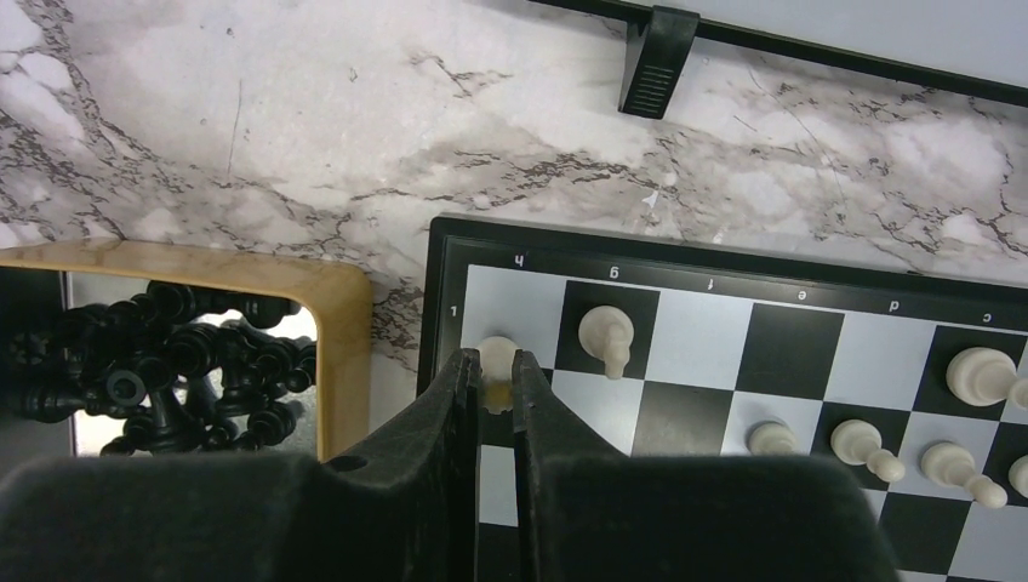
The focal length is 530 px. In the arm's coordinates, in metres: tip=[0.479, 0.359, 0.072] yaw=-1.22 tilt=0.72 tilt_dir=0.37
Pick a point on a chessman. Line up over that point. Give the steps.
Chessman: at (137, 352)
Spot straight below the gripper: (503, 335)
Error right in the picture ~ -0.129 m
Error up in the picture ~ -0.005 m
Picture right, in the arm's axes = (cos(yaw), sin(yaw)) = (cos(-1.22), sin(-1.22)) = (0.344, -0.939)
Picture up, in the arm's axes = (-sin(yaw), cos(yaw)) = (0.939, 0.344)
Move = error right * picture right + error up * picture up = -0.129 * (0.344, -0.939) + (-0.005) * (0.939, 0.344) = (-0.049, 0.119) m
Goal = tip + move = (0.479, 0.359) + (-0.049, 0.119) = (0.430, 0.478) m
Distance to move = sqrt((-0.049)**2 + 0.119**2) = 0.129 m
Lined up to begin with (within 0.02 m)? 0.129 >= 0.02, so no
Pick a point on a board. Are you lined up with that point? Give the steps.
Board: at (801, 344)
Spot straight below the gripper: (503, 335)
Error right in the picture ~ 0.101 m
Error up in the picture ~ -0.004 m
Picture right, in the arm's axes = (cos(yaw), sin(yaw)) = (cos(-1.22), sin(-1.22)) = (0.344, -0.939)
Picture up, in the arm's axes = (-sin(yaw), cos(yaw)) = (0.939, 0.344)
Move = error right * picture right + error up * picture up = 0.101 * (0.344, -0.939) + (-0.004) * (0.939, 0.344) = (0.031, -0.096) m
Goal = tip + move = (0.479, 0.359) + (0.031, -0.096) = (0.510, 0.263) m
Distance to move = sqrt(0.031**2 + (-0.096)**2) = 0.101 m
Lined up (within 0.02 m)? 0.101 >= 0.02, so no
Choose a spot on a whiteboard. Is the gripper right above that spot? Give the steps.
Whiteboard: at (961, 36)
Spot straight below the gripper: (503, 335)
Error right in the picture ~ 0.126 m
Error up in the picture ~ 0.088 m
Picture right, in the arm's axes = (cos(yaw), sin(yaw)) = (cos(-1.22), sin(-1.22)) = (0.344, -0.939)
Picture up, in the arm's axes = (-sin(yaw), cos(yaw)) = (0.939, 0.344)
Move = error right * picture right + error up * picture up = 0.126 * (0.344, -0.939) + 0.088 * (0.939, 0.344) = (0.126, -0.088) m
Goal = tip + move = (0.479, 0.359) + (0.126, -0.088) = (0.605, 0.271) m
Distance to move = sqrt(0.126**2 + (-0.088)**2) = 0.154 m
Lined up (within 0.02 m)? 0.154 >= 0.02, so no
